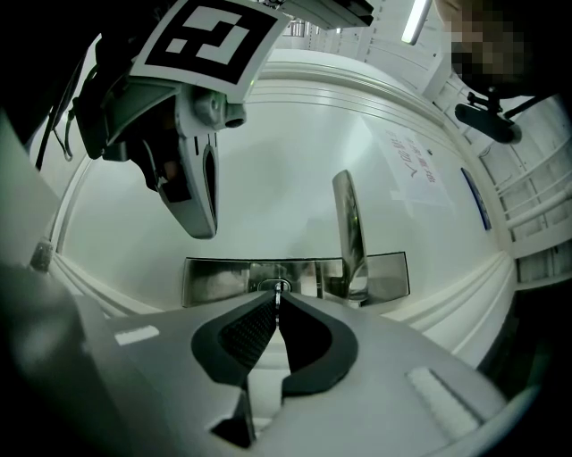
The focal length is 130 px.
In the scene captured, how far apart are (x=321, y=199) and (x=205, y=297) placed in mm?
218

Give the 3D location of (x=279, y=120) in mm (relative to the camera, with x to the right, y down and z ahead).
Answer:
(-14, -259, 281)

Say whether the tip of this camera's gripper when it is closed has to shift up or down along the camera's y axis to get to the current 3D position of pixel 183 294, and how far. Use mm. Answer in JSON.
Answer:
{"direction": "down", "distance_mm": 43}

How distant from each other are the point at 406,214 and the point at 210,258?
34.1 cm

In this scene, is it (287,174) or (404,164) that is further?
(404,164)

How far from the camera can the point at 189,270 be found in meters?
0.160

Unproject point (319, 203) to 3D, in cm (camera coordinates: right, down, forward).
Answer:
(5.4, -3.5, 20.5)

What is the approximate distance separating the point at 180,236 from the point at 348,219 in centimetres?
23.0

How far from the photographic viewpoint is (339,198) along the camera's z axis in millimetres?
140

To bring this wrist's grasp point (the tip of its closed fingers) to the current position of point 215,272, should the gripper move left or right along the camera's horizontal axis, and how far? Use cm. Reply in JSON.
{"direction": "left", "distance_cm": 8.3}

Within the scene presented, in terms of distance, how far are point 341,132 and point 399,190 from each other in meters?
0.189

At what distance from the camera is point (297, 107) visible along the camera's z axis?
30.9 centimetres

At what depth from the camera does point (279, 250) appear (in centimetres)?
17.8

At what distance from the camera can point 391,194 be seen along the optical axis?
21.8cm

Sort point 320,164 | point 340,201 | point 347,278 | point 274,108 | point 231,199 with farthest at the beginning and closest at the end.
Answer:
point 274,108
point 320,164
point 231,199
point 340,201
point 347,278

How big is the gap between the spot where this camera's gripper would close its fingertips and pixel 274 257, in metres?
0.069

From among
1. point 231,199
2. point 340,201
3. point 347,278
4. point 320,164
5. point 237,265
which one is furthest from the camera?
point 320,164

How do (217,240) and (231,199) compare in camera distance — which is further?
(231,199)

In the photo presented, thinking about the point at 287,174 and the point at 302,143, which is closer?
the point at 287,174

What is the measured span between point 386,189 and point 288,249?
8.73 inches

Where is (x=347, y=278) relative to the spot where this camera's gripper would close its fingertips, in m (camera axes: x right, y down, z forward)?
(0.066, -0.003, 0.009)

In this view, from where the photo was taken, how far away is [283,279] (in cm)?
15.7

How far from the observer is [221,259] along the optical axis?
0.557 ft

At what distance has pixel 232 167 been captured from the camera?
22.4cm

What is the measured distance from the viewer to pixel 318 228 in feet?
0.626

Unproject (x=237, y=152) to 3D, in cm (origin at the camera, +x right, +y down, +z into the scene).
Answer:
(-9.3, -14.4, 23.8)

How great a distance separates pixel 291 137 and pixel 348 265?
0.270 metres
